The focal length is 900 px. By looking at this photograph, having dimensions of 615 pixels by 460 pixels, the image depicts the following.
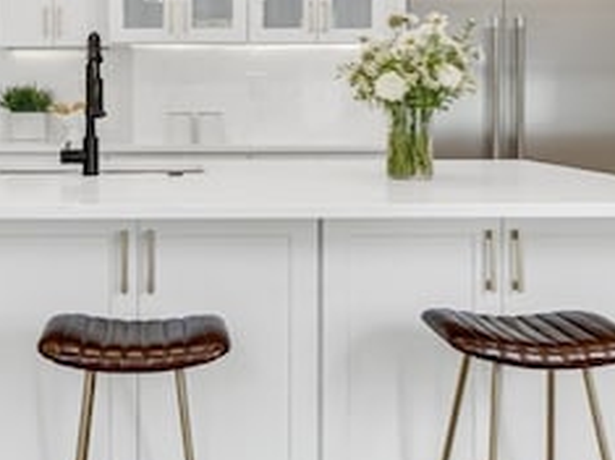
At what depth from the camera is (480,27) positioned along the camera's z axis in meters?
4.57

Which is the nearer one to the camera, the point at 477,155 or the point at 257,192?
the point at 257,192

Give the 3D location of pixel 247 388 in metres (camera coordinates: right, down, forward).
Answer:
(-0.16, 0.38, 2.27)

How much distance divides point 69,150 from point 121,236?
20.2 inches

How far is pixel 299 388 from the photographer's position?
2.29 m

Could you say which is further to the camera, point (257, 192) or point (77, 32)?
point (77, 32)

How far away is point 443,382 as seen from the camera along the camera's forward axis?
2.38 meters

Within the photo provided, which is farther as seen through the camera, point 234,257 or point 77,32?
point 77,32

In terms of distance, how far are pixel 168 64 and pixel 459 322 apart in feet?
9.46

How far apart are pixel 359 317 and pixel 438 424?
0.33 metres

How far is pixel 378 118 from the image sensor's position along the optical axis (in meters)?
4.69

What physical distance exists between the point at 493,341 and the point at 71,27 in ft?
10.2

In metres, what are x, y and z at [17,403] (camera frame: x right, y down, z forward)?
(-0.71, 0.43, 2.16)

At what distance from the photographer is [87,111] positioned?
2.34 m

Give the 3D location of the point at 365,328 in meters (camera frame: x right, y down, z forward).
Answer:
(0.13, 0.23, 2.31)

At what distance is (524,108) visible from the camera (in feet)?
15.2

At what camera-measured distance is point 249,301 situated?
224 cm

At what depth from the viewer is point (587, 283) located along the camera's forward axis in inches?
95.0

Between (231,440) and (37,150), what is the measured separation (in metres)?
2.32

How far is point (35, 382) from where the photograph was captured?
216 cm

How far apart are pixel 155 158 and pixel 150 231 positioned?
2073 millimetres
